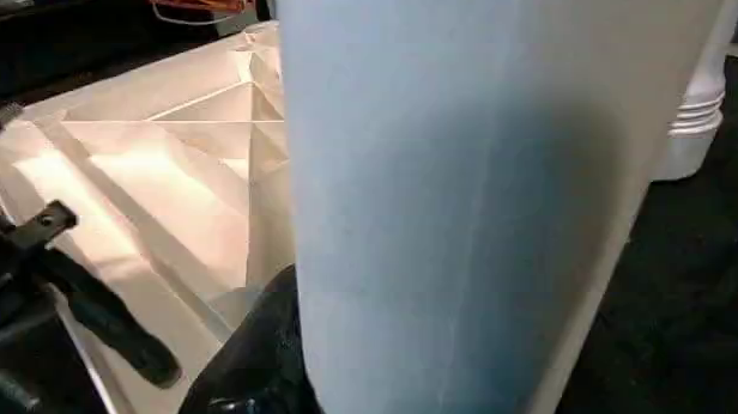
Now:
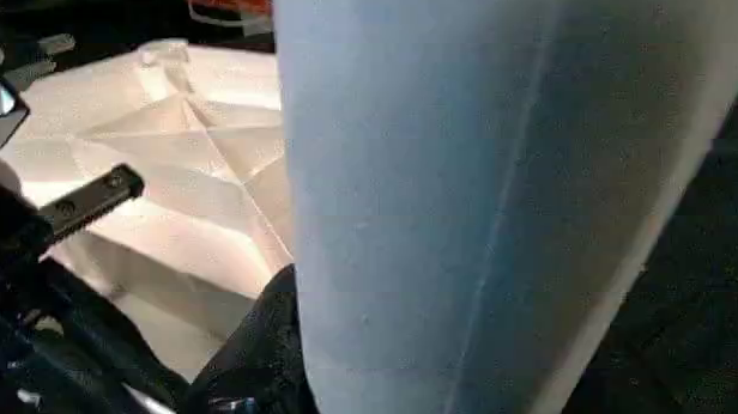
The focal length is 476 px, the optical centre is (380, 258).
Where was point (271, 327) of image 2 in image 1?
on the gripper
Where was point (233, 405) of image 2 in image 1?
on the gripper
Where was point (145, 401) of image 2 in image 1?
out of view
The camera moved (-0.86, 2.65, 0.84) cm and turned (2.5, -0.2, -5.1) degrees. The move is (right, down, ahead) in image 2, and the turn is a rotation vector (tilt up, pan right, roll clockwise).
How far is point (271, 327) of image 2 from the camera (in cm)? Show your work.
In image 1: it moves with the camera, so can't triangulate
Depth ~ 7.7 cm
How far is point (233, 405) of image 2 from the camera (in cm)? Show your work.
In image 1: it moves with the camera, so can't triangulate
Depth ~ 6.1 cm
